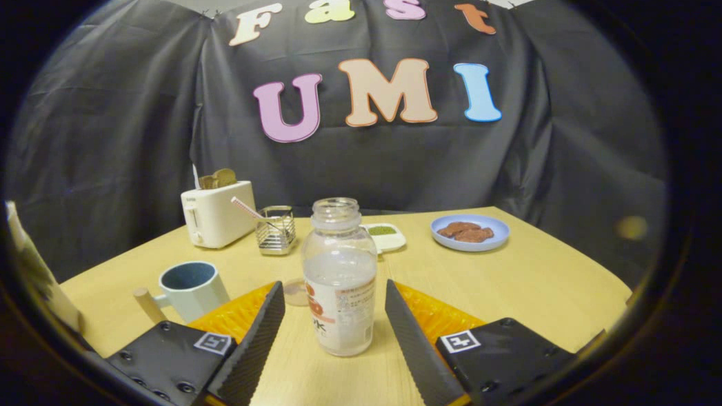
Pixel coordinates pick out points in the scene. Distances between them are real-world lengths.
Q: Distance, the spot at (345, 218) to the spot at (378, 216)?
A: Around 50.8 cm
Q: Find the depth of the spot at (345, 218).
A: Around 16.1 cm
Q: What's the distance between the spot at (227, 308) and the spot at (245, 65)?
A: Around 111.9 cm
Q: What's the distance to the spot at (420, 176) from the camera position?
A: Around 78.4 cm
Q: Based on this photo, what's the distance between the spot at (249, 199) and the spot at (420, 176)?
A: Around 58.2 cm
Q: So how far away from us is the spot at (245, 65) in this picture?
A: Around 74.7 cm
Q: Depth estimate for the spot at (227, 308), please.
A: Around 9.6 cm
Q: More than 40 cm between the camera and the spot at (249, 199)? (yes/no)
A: Yes
